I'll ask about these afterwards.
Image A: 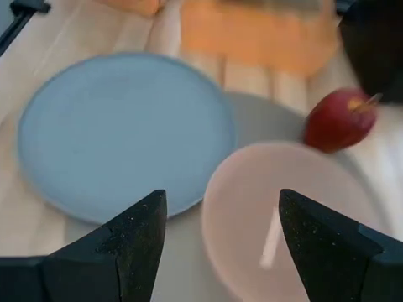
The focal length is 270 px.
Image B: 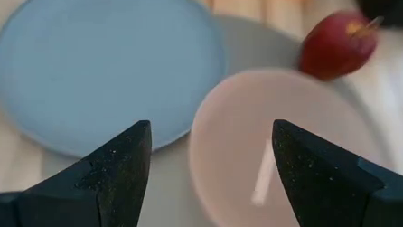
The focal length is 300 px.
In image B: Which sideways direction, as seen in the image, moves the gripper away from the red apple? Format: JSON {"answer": "left"}
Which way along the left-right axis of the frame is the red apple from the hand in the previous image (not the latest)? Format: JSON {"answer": "right"}
